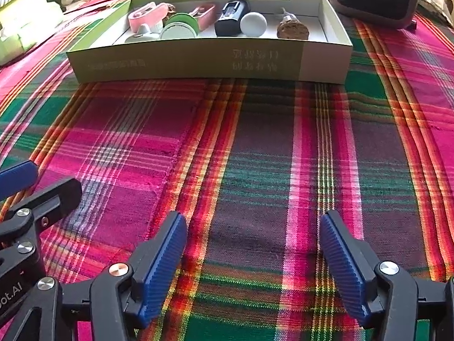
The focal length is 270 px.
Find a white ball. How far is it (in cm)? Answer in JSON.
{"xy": [253, 24], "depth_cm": 23.8}
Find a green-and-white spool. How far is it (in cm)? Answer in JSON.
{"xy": [180, 26], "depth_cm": 20.3}
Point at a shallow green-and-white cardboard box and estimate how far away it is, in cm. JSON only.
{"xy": [210, 61], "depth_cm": 19.1}
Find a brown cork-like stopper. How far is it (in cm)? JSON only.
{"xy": [292, 29], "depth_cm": 22.0}
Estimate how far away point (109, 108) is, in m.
0.187
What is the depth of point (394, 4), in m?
0.252
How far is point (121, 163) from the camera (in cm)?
15.1
